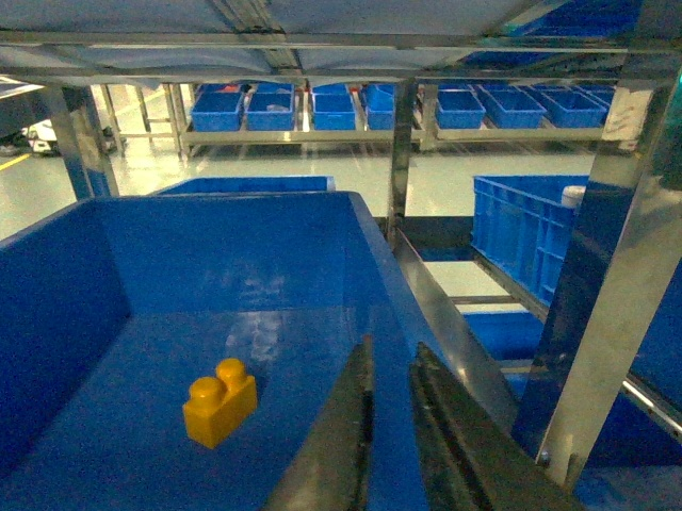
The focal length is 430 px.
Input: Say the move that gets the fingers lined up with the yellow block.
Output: left by 4.7 in, down by 8.9 in
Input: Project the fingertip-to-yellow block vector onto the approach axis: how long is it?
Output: approximately 7.4 in
